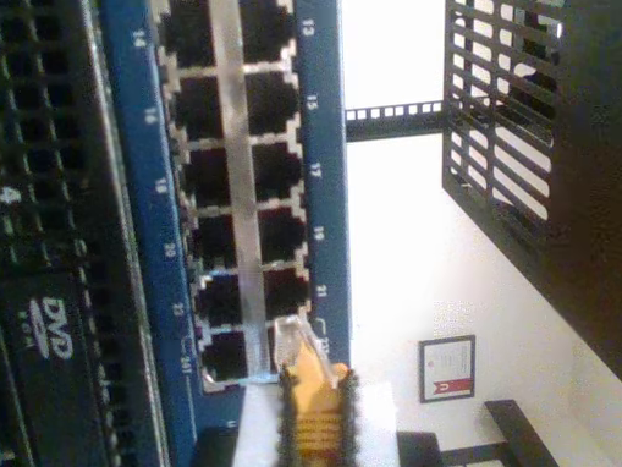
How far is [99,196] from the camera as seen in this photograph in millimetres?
139

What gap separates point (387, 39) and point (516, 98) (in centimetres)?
237.0

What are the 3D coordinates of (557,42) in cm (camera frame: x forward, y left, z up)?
(38.8, -12.8, 10.0)

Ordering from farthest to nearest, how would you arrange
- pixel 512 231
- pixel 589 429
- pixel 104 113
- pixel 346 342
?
pixel 589 429 → pixel 512 231 → pixel 346 342 → pixel 104 113

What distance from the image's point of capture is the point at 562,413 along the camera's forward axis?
5.149 m

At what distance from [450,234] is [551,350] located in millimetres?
1268

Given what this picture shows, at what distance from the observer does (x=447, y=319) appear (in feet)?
15.438

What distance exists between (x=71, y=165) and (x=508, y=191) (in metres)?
0.389

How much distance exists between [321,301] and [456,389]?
5.051 metres

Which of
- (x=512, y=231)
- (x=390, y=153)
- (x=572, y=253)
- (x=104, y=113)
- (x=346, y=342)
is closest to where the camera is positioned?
(x=104, y=113)

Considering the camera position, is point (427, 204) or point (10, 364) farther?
point (427, 204)

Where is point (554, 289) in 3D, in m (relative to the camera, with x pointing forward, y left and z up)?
(0.426, -0.140, -0.032)

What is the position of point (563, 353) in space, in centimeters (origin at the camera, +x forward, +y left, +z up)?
(500.1, -170.5, -81.2)

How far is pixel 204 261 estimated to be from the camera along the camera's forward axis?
159mm

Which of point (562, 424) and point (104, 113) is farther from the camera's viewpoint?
point (562, 424)

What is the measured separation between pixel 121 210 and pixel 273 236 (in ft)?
0.111

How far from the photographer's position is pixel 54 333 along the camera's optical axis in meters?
0.146

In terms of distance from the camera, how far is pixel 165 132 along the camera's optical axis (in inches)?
5.74

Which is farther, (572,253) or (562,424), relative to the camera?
(562,424)

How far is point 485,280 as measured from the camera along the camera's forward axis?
181.56 inches

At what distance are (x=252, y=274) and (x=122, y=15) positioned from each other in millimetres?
58

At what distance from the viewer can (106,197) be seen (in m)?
0.139

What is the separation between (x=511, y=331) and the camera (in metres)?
4.861
